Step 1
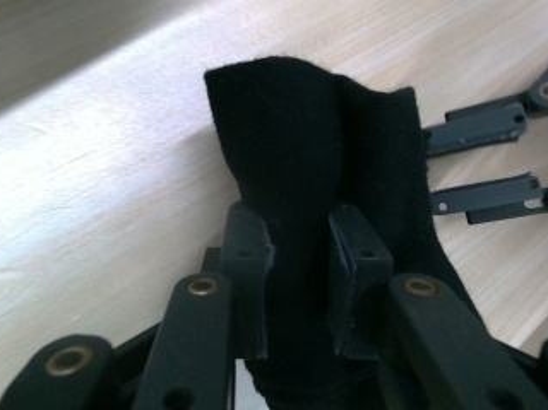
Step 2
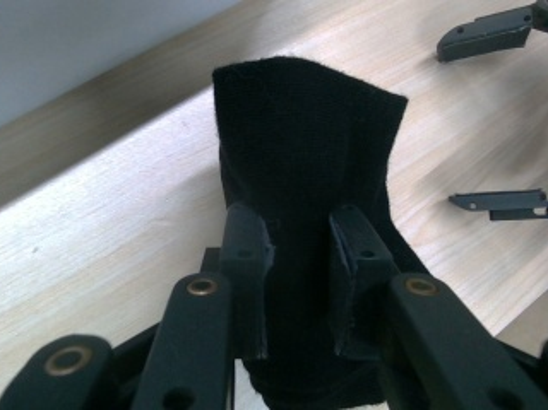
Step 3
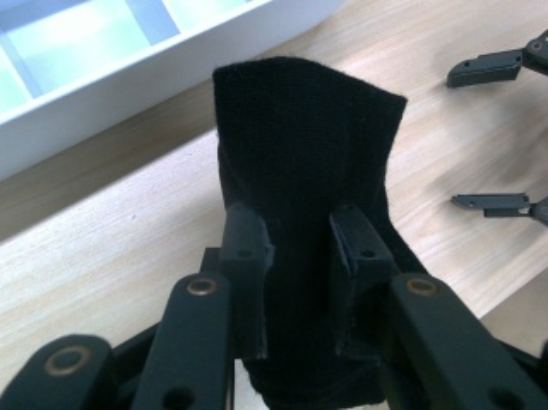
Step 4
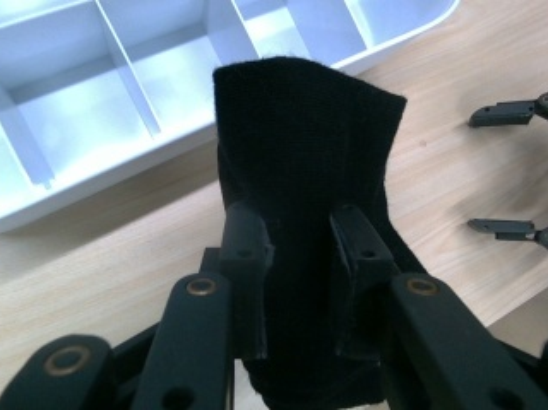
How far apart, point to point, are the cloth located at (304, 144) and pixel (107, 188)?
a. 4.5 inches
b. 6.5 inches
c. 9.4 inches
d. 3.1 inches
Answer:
b.
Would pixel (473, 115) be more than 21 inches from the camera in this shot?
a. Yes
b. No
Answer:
b.
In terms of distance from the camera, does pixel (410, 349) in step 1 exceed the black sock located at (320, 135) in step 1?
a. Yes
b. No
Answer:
b.
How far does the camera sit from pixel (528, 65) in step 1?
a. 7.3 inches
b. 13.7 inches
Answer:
a.
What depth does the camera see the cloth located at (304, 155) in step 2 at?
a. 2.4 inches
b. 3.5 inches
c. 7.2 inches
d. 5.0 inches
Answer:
b.
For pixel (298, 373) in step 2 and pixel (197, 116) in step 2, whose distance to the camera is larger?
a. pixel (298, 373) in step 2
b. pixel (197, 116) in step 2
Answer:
b.
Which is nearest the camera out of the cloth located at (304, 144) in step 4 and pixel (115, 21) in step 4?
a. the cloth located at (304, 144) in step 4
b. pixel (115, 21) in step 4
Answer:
a.
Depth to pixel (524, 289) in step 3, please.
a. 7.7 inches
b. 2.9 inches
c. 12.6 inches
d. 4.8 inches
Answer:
c.
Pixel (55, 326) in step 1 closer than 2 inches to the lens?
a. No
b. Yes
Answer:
a.
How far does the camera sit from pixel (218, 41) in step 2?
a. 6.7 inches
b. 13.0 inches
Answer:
a.
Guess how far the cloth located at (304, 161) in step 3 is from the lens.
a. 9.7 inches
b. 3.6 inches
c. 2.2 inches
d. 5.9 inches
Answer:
b.
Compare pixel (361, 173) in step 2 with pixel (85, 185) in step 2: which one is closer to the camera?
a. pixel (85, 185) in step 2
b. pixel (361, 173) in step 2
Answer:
b.
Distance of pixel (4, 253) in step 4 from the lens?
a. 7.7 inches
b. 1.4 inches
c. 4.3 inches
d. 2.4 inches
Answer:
a.
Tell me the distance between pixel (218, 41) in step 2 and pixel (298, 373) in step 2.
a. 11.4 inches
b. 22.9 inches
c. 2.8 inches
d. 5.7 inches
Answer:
d.
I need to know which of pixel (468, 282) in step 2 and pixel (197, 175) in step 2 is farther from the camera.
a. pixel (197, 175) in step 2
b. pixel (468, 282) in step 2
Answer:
b.
